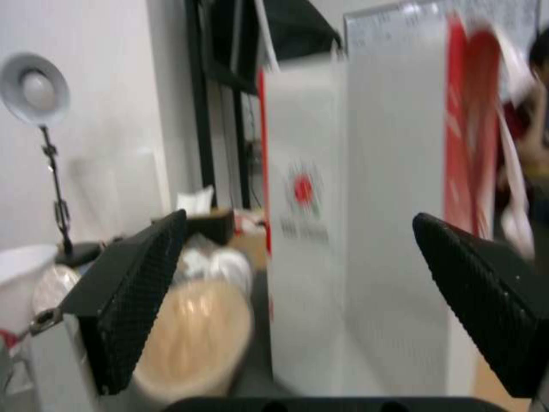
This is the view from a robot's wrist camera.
The photo places the point at (312, 349) at a depth of 29.9 cm.
The point at (159, 125) and the point at (61, 107) sit about 25.8 cm from each other.
Checking the point at (159, 125) against the point at (61, 107), the one with less depth is the point at (61, 107).
